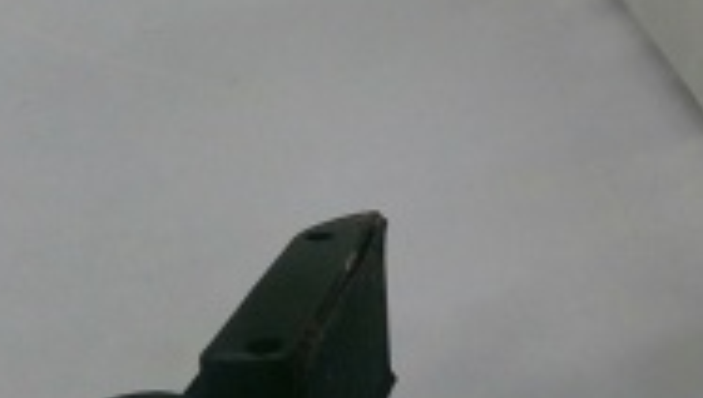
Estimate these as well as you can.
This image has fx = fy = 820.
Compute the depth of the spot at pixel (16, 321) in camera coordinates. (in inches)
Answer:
Roughly 7.3 inches.
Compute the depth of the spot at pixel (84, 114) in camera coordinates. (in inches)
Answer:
Roughly 8.8 inches.
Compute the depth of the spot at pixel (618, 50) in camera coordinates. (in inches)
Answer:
Roughly 8.5 inches.
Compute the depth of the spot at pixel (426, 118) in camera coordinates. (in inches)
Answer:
Roughly 8.2 inches.
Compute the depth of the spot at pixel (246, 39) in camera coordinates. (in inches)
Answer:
Roughly 9.2 inches.
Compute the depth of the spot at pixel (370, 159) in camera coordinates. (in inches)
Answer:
Roughly 7.9 inches.
